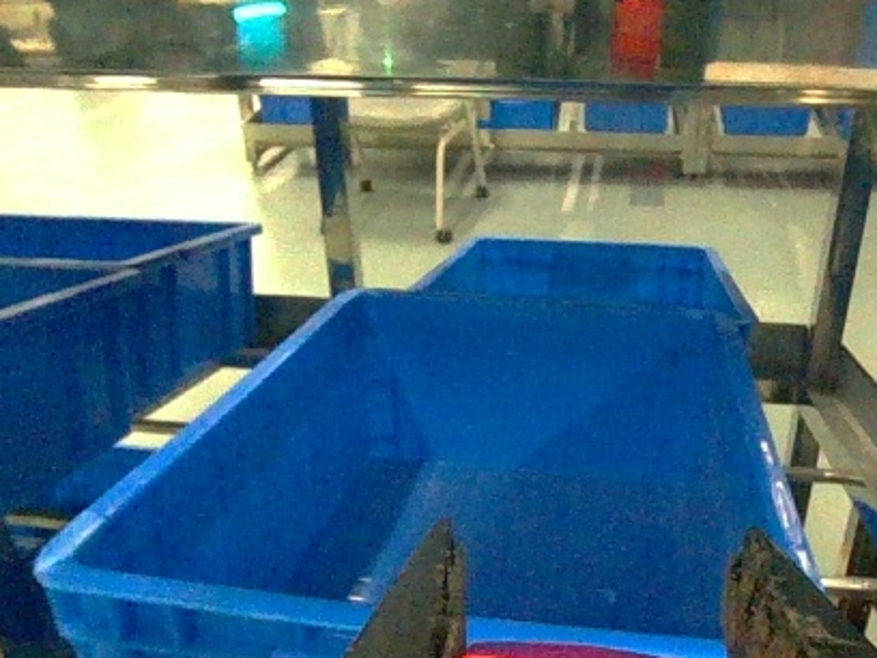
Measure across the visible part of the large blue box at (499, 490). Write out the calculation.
Physical size: about 38.9 cm
Opposite edges: (66, 637), (757, 404)
Size in pixels = sqrt((757 - 66)^2 + (637 - 404)^2) = 729 px
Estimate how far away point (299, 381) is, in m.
0.61
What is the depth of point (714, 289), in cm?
98.8
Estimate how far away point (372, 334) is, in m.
0.74
